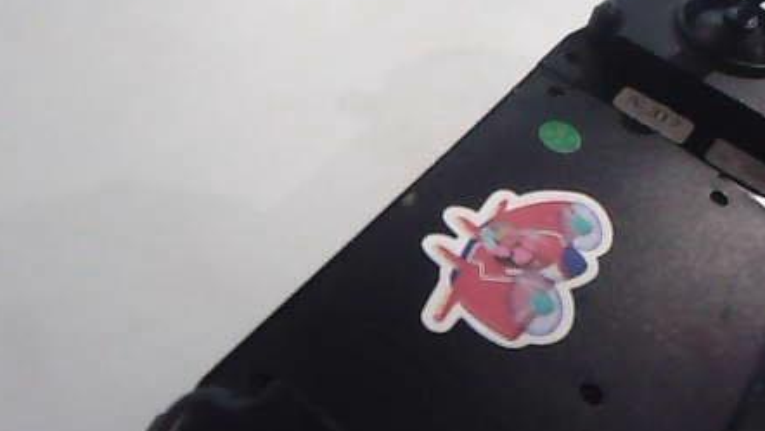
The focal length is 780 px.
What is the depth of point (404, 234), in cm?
16.4
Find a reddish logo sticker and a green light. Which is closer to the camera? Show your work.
Reddish logo sticker: pixel (513, 262), depth ≈ 16.5 cm
Green light: pixel (559, 134), depth ≈ 19.1 cm
Compare the depths: 16.5 < 19.1
Answer: reddish logo sticker
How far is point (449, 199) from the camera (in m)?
0.173
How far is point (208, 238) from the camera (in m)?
0.182
